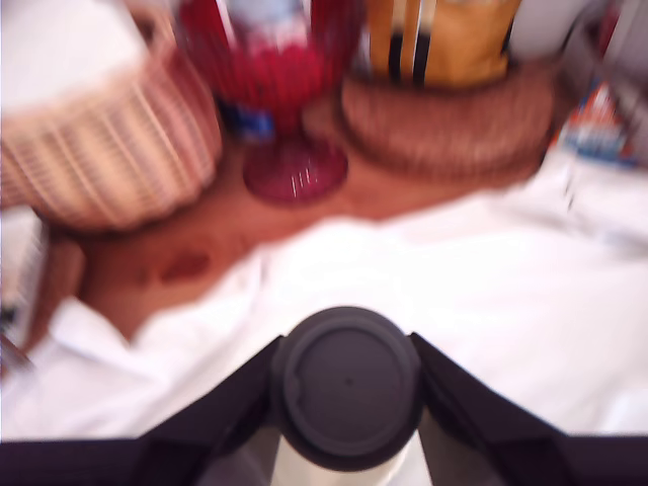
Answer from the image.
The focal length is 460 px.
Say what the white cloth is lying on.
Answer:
The white cloth is lying on a brown wooden surface.
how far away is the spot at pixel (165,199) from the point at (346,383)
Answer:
29.1 cm
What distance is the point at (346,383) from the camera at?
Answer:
8.9 cm
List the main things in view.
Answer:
A woven basket, a red stemmed glass, a yellow item with dark stripes, a brown woven item, a white cloth and a round black lid held by a gripper are in view.
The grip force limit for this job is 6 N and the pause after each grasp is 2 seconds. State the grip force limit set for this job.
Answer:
The grip force limit is 6 N.
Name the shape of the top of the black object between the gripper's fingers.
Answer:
round, like a disc
